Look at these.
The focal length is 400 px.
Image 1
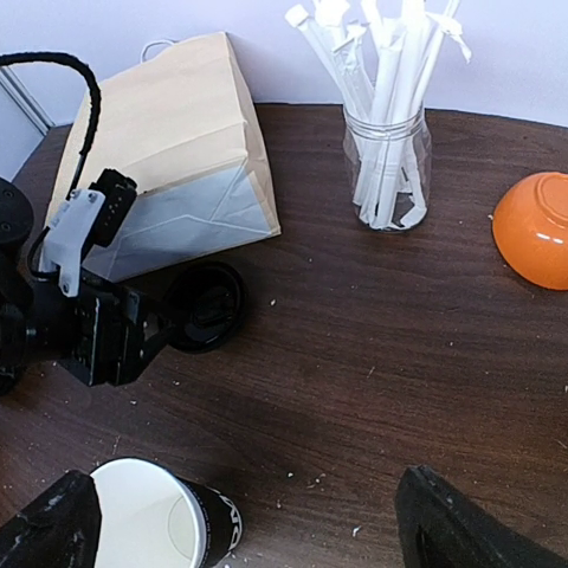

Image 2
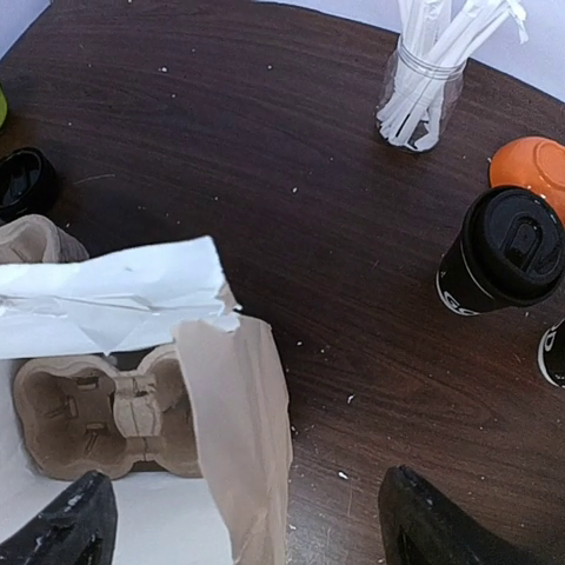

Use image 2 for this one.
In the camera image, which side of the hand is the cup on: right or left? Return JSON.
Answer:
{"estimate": "right"}
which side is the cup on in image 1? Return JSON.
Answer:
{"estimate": "left"}
